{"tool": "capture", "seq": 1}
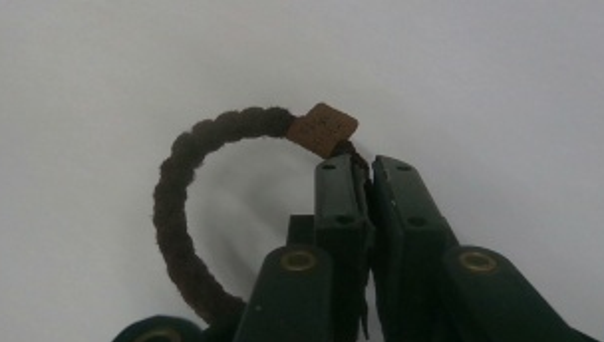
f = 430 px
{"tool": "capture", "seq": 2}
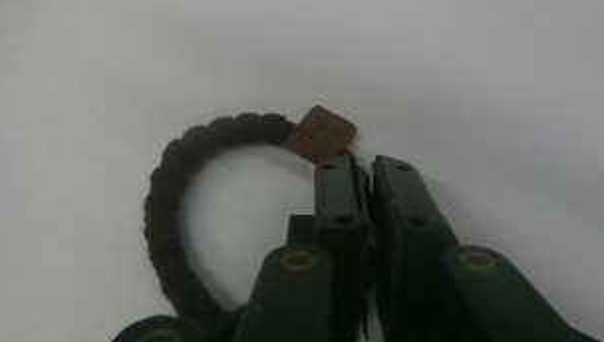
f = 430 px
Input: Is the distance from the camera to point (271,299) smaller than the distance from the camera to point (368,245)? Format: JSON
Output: {"result": true}
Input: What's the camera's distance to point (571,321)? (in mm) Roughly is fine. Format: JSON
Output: {"result_mm": 102}
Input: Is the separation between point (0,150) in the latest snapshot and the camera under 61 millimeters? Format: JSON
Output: {"result": false}
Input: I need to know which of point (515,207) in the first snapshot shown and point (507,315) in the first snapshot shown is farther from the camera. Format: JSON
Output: {"result": "point (515,207) in the first snapshot shown"}
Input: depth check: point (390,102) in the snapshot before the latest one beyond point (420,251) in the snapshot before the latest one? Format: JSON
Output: {"result": true}
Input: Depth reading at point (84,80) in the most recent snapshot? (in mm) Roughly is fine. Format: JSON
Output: {"result_mm": 133}
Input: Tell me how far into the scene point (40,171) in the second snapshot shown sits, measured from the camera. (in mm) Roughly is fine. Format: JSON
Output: {"result_mm": 124}
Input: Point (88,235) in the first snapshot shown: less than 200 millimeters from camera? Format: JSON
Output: {"result": true}
